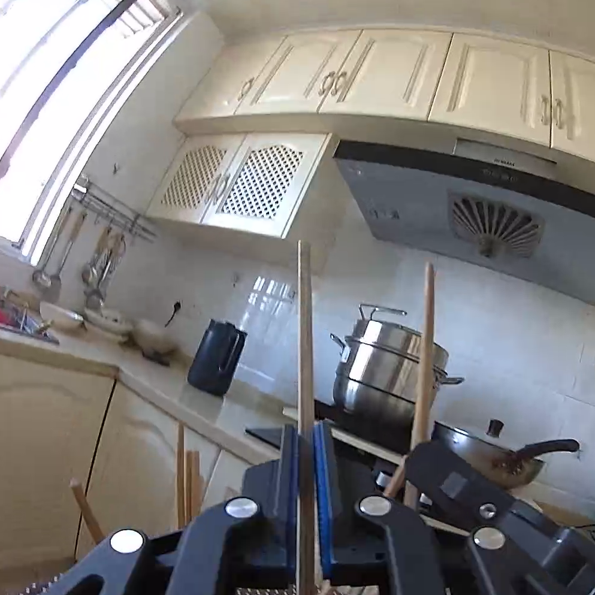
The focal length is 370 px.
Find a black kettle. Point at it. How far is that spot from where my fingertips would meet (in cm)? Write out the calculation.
Where the fingertips would meet: pixel (301, 437), depth: about 13.1 cm
Black kettle: pixel (220, 347), depth: about 113.5 cm
Forward = object depth - fingertip depth = 113.5 - 13.1 = 100.4 cm
Right of the fingertips: about -25.3 cm
Down from the fingertips: about -1.3 cm
Distance = sqrt(forward^2 + right^2 + down^2) = sqrt(100.4^2 + (-25.3)^2 + (-1.3)^2) = 103.5 cm
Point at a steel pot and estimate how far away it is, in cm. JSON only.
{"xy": [507, 466], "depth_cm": 66.0}
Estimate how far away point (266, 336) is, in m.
1.47
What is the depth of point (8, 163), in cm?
89.9
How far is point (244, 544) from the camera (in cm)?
7.3
